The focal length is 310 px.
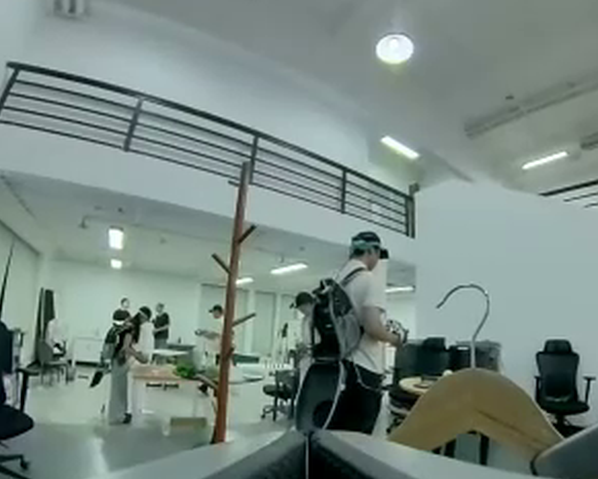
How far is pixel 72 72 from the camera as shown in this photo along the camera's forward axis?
326.4 cm

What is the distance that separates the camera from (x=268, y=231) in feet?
14.022

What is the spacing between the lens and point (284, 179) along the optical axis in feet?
15.221

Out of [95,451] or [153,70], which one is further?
[153,70]

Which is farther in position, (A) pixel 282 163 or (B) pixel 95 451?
(A) pixel 282 163

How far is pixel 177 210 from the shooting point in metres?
3.757

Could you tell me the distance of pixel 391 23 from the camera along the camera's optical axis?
4.051m

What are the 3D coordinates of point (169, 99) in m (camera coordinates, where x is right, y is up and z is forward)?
(-1.738, 1.925, 3.951)

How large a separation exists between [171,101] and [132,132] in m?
0.743

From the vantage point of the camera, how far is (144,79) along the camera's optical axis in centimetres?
382.1

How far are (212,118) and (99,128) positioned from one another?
1.509 m

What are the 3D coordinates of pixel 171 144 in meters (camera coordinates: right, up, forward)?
(-1.610, 1.229, 3.792)

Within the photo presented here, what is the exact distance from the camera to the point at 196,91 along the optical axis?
13.804 feet

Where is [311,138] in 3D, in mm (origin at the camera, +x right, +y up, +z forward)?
(203, 1714, 5212)

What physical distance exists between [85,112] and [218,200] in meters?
1.971

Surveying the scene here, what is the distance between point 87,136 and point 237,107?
2144 millimetres

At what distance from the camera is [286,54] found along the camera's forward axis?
4.731 meters

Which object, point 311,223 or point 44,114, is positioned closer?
point 44,114

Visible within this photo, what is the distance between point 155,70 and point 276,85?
1965 millimetres

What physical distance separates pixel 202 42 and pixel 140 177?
96.36 inches

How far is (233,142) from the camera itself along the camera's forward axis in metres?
4.342
